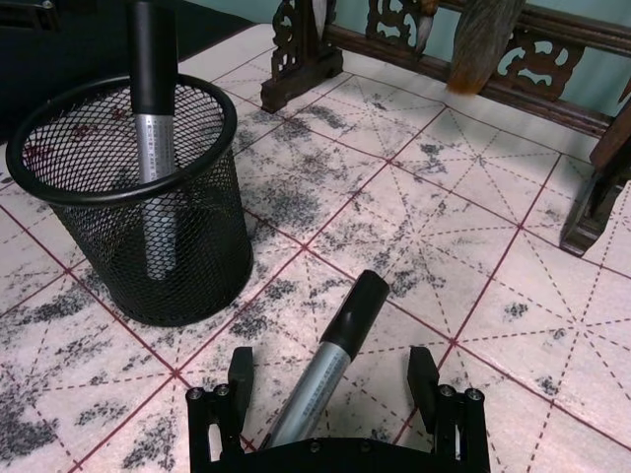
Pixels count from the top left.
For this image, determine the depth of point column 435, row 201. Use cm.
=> 26.7 cm
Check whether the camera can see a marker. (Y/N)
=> Y
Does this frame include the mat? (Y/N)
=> Y
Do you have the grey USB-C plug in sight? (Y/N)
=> N
